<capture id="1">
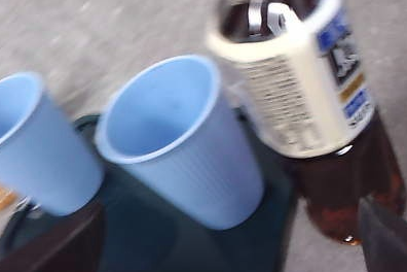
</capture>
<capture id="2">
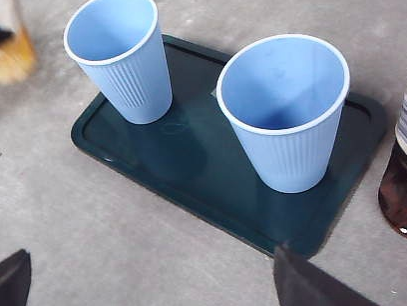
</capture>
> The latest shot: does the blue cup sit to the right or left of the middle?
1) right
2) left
1
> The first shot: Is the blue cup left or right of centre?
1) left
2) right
1
